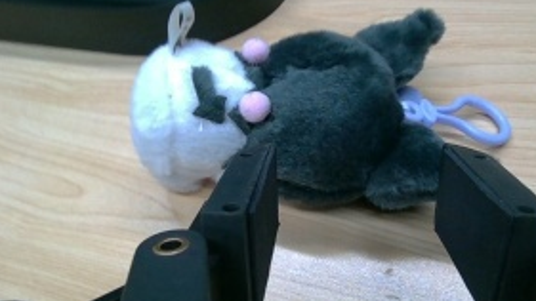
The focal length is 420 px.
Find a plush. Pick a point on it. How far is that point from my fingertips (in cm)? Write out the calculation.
Where the fingertips would meet: at (356, 185), depth ≈ 11.2 cm
Plush: at (300, 96), depth ≈ 14.2 cm
Ahead = object depth - fingertip depth = 14.2 - 11.2 = 3.0 cm
Right of the fingertips ≈ -1.7 cm
Down from the fingertips ≈ -2.9 cm
Total distance = sqrt(ahead^2 + right^2 + down^2) = sqrt(3.0^2 + (-1.7)^2 + (-2.9)^2) = 4.5 cm
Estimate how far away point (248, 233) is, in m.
0.073
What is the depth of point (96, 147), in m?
0.196
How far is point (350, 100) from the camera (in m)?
0.140
